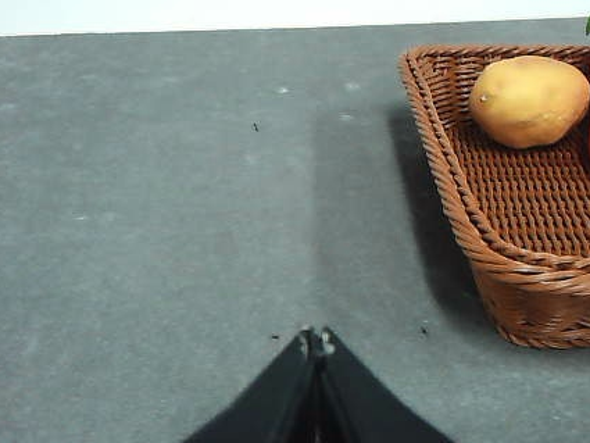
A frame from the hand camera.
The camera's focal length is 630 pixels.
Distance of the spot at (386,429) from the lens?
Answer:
0.088 m
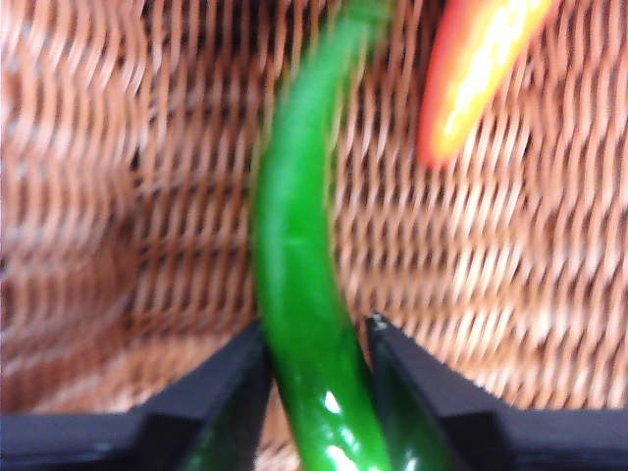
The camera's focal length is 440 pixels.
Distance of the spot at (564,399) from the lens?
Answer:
0.167 m
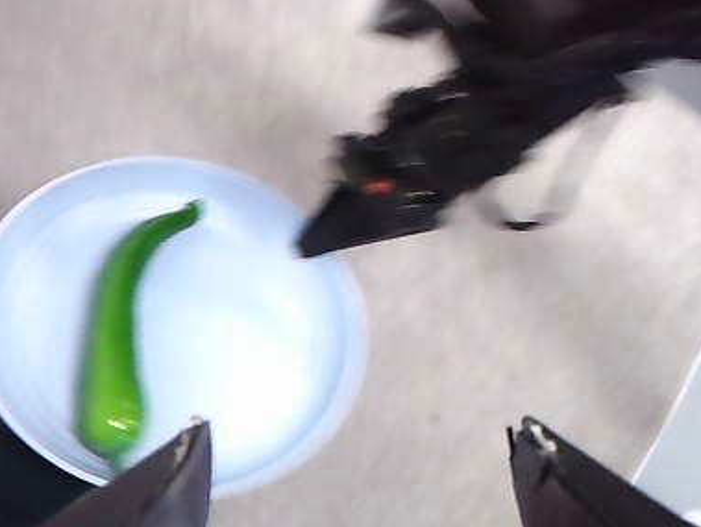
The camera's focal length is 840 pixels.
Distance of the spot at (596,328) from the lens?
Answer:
0.643 m
